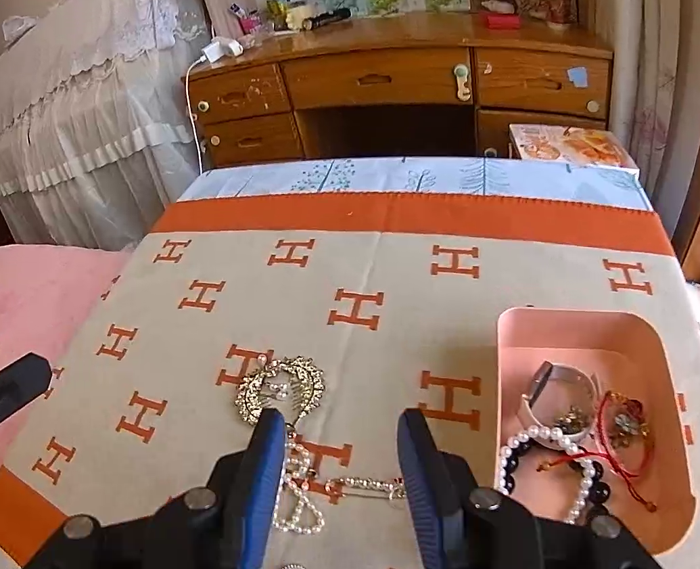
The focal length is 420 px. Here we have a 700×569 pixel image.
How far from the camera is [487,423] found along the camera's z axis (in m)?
0.270

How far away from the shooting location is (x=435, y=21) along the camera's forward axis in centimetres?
102.4

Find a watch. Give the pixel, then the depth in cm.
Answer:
(555, 387), 27.4 cm

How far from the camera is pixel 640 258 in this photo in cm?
34.6

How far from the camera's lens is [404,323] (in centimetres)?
34.9

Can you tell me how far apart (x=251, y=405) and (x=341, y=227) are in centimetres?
22.8

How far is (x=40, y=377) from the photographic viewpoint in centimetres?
14.0

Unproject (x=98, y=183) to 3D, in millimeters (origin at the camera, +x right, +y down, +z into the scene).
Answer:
(-963, -407, 1351)

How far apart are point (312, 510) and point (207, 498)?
0.671 ft

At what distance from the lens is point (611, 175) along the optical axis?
457 mm

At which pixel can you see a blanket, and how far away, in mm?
(406, 279), 386 mm

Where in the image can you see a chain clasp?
[362,486]

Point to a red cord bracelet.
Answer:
[619,447]

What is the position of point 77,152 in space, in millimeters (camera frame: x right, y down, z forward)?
(-1025, -520, 1267)

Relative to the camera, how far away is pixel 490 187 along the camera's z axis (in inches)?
18.66

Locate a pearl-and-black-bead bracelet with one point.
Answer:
(582,488)

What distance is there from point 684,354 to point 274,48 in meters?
1.205

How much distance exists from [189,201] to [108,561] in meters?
0.593

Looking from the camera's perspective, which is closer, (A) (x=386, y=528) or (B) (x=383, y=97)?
(A) (x=386, y=528)

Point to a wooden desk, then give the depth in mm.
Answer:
(399, 75), 930 mm

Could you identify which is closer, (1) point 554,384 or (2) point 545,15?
(1) point 554,384

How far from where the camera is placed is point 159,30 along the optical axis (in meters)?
1.059
